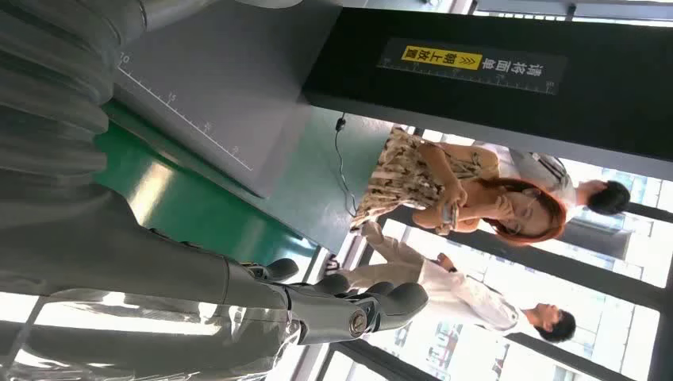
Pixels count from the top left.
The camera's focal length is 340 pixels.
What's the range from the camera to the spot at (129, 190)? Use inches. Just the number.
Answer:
12.9
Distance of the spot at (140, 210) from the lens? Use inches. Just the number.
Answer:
13.6
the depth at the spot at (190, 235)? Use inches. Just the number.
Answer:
16.3
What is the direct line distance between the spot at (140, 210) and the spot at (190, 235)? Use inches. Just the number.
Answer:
3.1
